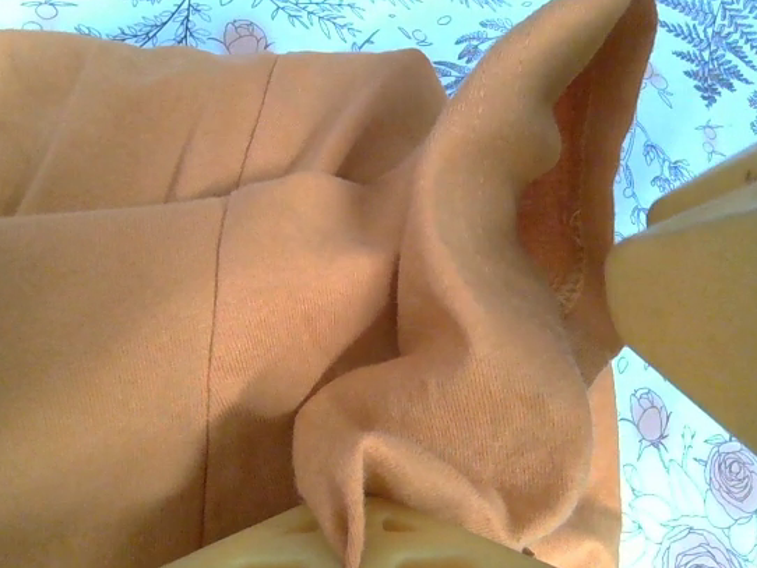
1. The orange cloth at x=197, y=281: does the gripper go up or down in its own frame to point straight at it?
Up.
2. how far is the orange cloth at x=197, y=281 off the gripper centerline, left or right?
Left: 2.7 cm.
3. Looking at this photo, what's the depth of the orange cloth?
9.8 cm.
